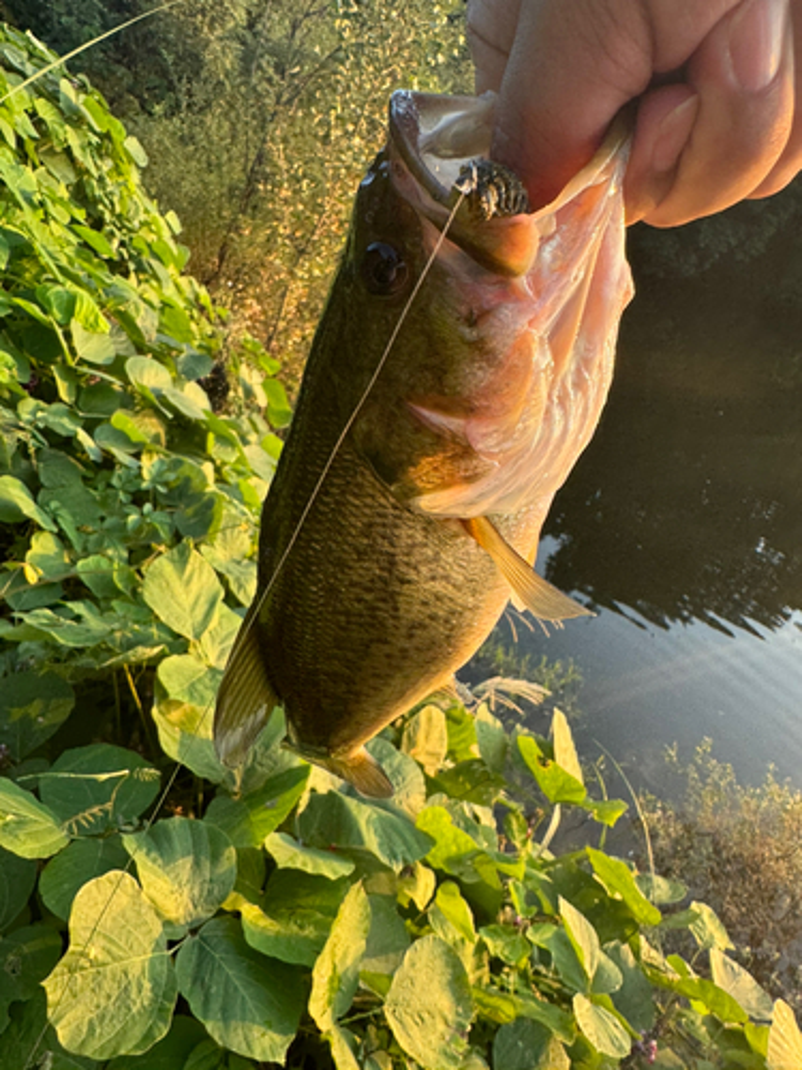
The overall length of the green leaf at <112, 972> works out to 12 cm.
The green leaf at <112, 972> has a depth from the camera of 57 cm.
